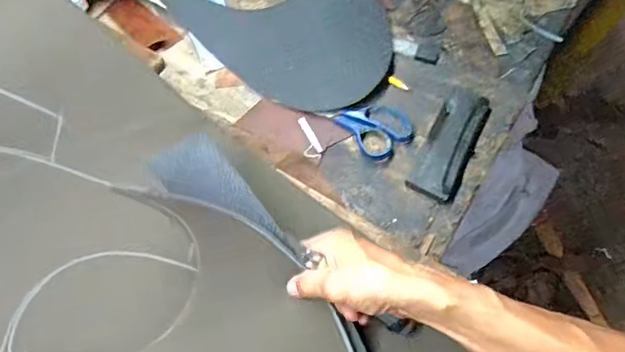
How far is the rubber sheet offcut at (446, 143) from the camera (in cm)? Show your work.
Opposite edges: (477, 94), (426, 195)
Real size ≈ 13.5 cm
Size in the image = sqrt((477 - 426)^2 + (195 - 94)^2) = 113 px
Focal length ≈ 480 px
Distance = focal length * real size / size in the image = 480 * 13.5 / 113 = 57.3 cm
